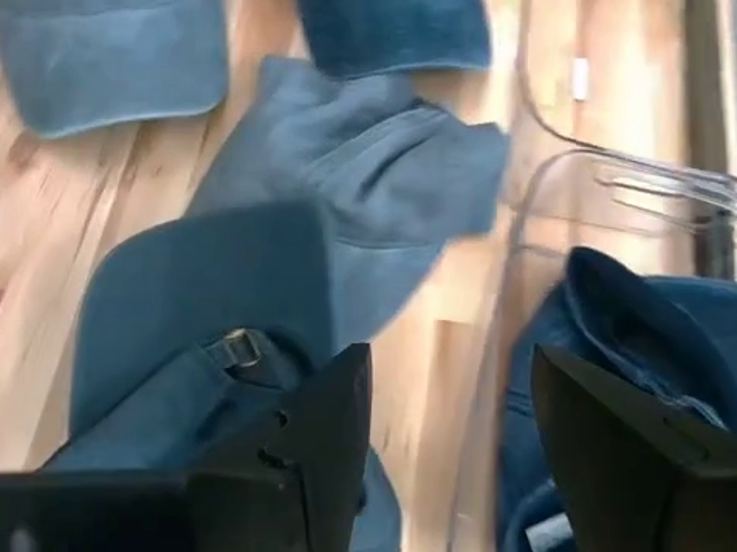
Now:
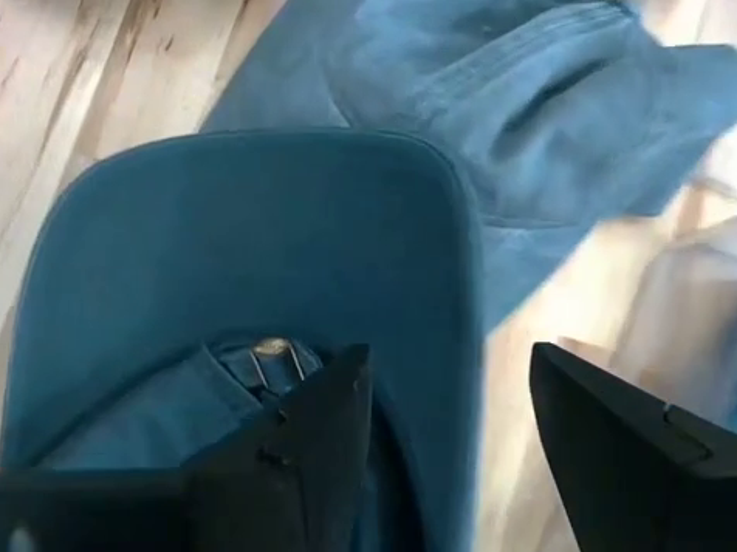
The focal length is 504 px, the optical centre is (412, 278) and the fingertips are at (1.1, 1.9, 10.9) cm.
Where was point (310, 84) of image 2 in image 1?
[248, 179]
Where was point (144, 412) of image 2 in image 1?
[160, 385]
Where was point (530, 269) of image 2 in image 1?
[407, 276]
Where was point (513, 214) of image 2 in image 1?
[383, 239]
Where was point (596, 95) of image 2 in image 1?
[416, 159]
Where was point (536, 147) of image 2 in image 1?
[383, 195]
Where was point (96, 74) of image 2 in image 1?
[112, 195]
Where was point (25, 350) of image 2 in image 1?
[81, 362]
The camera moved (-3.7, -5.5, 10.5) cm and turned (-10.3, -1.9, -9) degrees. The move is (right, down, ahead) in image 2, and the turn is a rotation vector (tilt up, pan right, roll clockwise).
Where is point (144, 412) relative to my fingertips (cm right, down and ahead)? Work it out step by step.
In image 1: (160, 385)
Lens distortion: small
Corrected for the turn = (160, 385) rotated by (10.3, 1.9, 9) degrees = (178, 254)
Parallax in y = 254 - 412 = -158 px
Pixels from centre = 254 - 278 = -24 px
Depth = (focal length * move down - pixels from centre * move ahead) / parallax = (504 * (-5.5) - (-24) * 10.5) / (-158) = (-2772 - (-252)) / (-158) = -2520 / (-158) = 15.9 cm
Right of the camera = (x - centre x) * depth / focal length = (144 - 412) * 15.9 / 504 = -8.5 cm
Down from the camera = (y - centre y) * depth / focal length = (412 - 278) * 15.9 / 504 = 4.2 cm
From the fingertips = (right, down, depth) - fingertips = (-8.5, 4.2, 15.9) - (1.1, 1.9, 10.9) = (-9.6, 2.3, 5.0) cm
Would the fingertips close on that exact spot? no
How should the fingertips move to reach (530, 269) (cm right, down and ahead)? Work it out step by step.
In image 1: (407, 276)
Lens distortion: small
Corrected for the turn = (407, 276) rotated by (10.3, 1.9, 9) degrees = (431, 185)
Parallax in x = 431 - 530 = -99 px
Pixels from centre = 431 - 412 = 19 px
Depth = (focal length * move right - pixels from centre * move ahead) / parallax = (504 * (-3.7) - 19 * 10.5) / (-99) = (-1864.8 - 199.5) / (-99) = -2064.3 / (-99) = 20.9 cm
Right of the camera = (x - centre x) * depth / focal length = (530 - 412) * 20.9 / 504 = 4.9 cm
Down from the camera = (y - centre y) * depth / focal length = (269 - 278) * 20.9 / 504 = -0.4 cm
From the fingertips = (right, down, depth) - fingertips = (4.9, -0.4, 20.9) - (1.1, 1.9, 10.9) = (3.8, -2.3, 10.0) cm
Would the fingertips close on that exact spot? no
